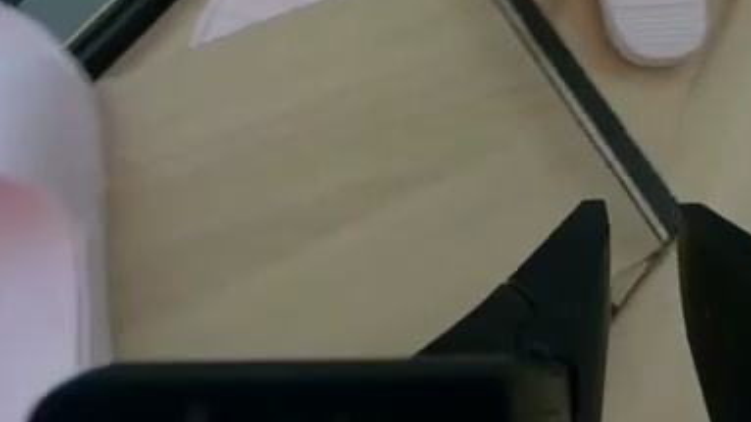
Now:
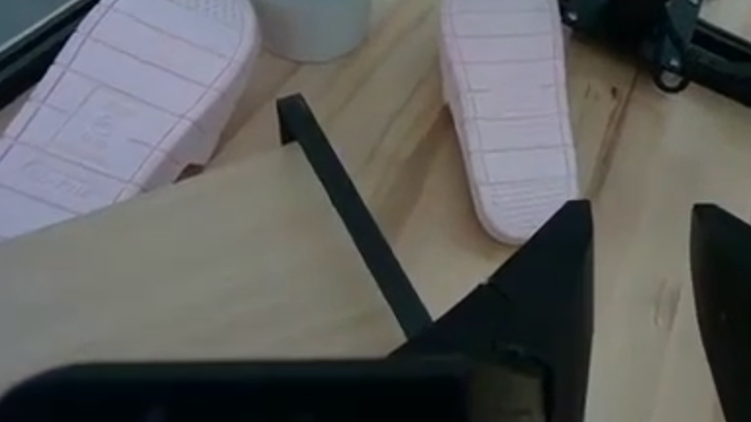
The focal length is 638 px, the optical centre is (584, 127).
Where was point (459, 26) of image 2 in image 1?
out of view
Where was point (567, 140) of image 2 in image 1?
out of view
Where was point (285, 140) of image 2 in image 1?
out of view
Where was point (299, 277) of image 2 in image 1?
[471, 53]
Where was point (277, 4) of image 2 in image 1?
out of view
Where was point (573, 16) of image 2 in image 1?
out of view
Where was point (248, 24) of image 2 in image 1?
out of view
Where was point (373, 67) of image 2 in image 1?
out of view
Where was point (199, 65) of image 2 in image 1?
out of view
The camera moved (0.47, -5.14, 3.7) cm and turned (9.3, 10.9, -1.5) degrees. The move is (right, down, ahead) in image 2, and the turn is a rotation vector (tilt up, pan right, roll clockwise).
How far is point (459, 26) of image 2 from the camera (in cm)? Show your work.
In image 1: out of view, so can't triangulate
Estimated depth ≈ 50.0 cm
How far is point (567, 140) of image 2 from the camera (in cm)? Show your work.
In image 1: out of view, so can't triangulate
Estimated depth ≈ 48.3 cm
